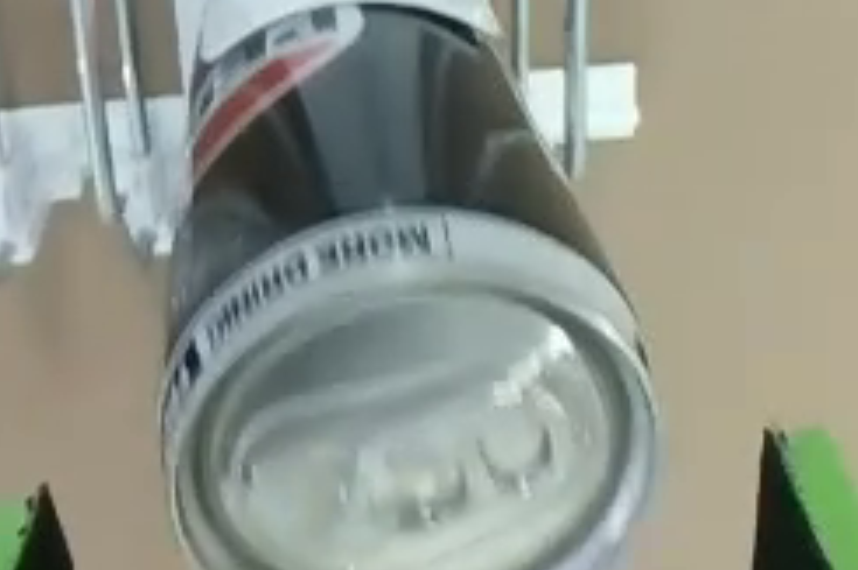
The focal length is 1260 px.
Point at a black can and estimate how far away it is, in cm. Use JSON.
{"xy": [404, 407], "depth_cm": 13.0}
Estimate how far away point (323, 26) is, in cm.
18.3
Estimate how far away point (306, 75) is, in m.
0.17
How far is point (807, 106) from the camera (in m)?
0.28
